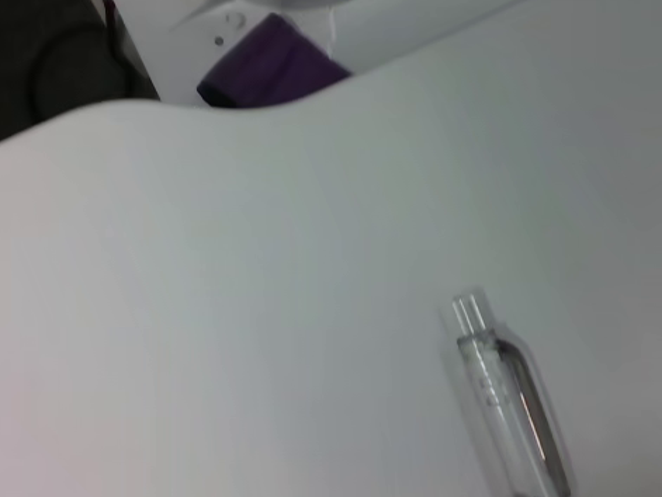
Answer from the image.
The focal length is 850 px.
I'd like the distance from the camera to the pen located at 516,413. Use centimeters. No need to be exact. It's roughly 22cm from the lens.
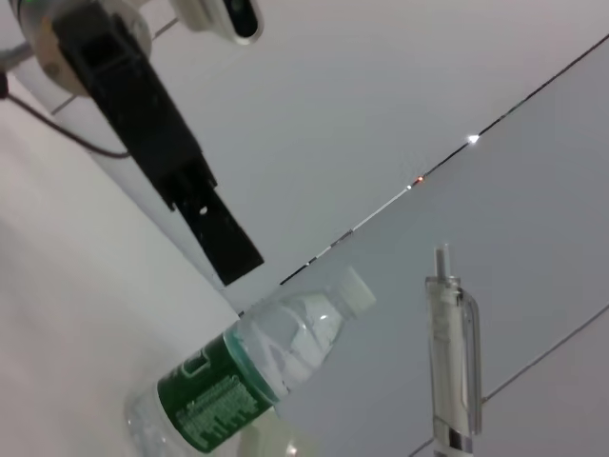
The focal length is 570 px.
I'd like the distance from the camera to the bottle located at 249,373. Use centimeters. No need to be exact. It's roughly 36cm from the lens.
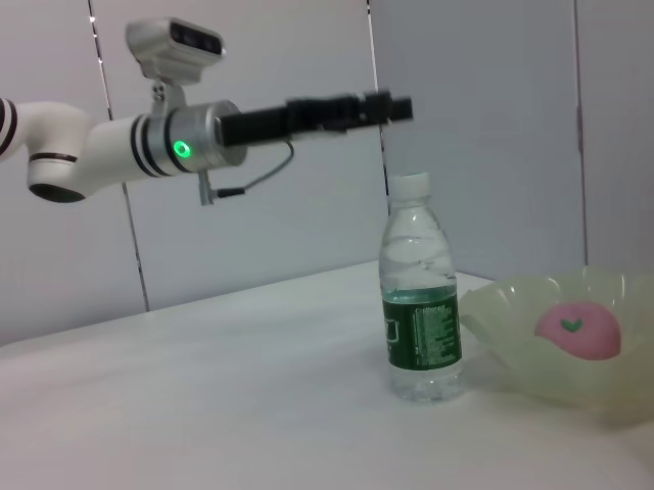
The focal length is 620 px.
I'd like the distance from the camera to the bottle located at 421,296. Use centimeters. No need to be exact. It's roughly 47cm from the lens.
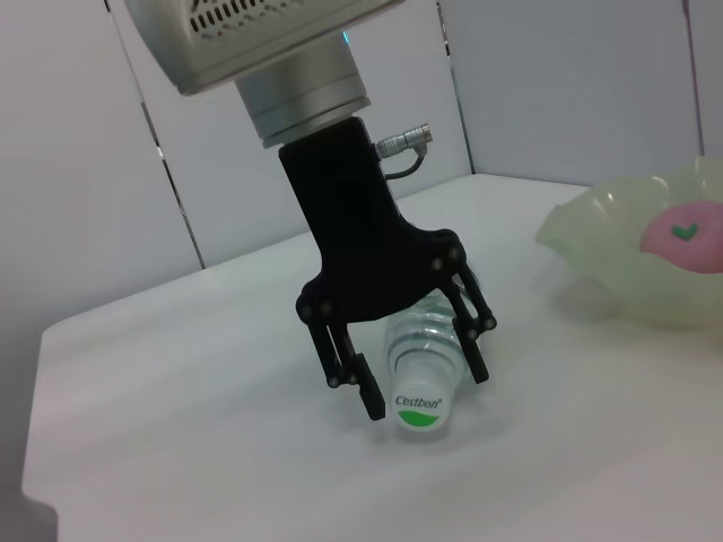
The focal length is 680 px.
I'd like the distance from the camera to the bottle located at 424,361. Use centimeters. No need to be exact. It's roughly 37cm from the lens.
